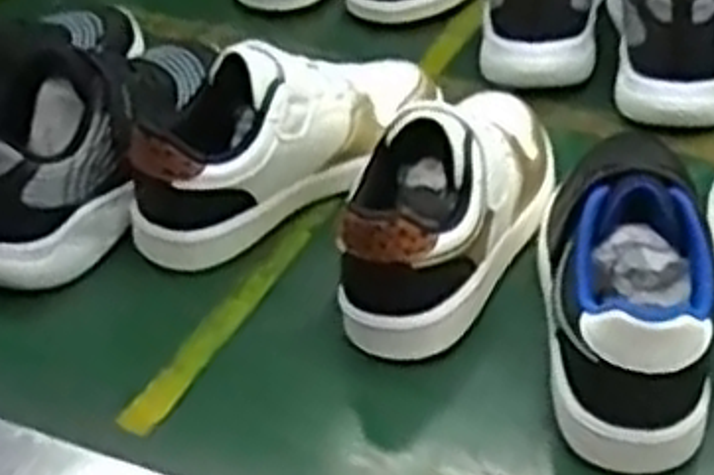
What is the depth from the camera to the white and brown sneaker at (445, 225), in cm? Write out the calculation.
Opposite edges: (518, 97), (351, 343)
Actual span across the line of sight ≈ 16.3 cm
Span in pixels = sqrt((518 - 351)^2 + (343 - 97)^2) = 297 px
Focal length ≈ 1210 px
Depth = focal length * actual span / span in pixels = 1210 * 16.3 / 297 = 66.4 cm
